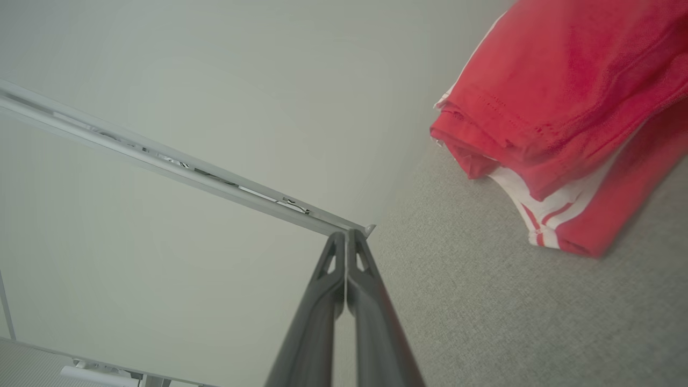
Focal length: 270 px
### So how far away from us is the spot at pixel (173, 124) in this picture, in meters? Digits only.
0.61

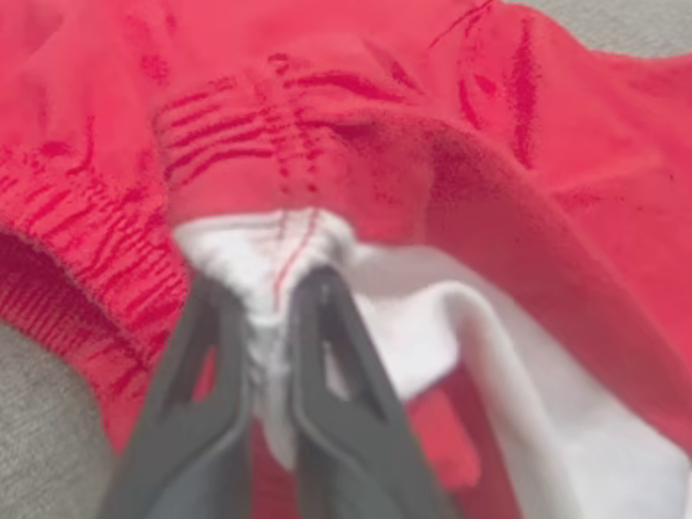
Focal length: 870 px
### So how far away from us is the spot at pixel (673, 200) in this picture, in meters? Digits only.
0.25

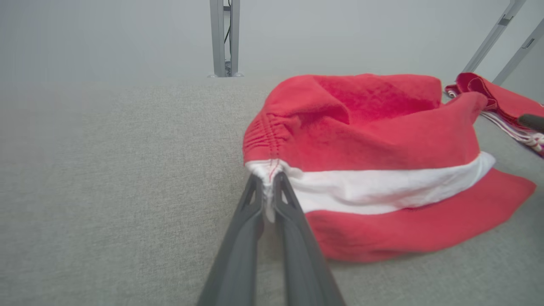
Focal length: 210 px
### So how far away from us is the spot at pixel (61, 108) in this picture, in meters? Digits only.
0.23

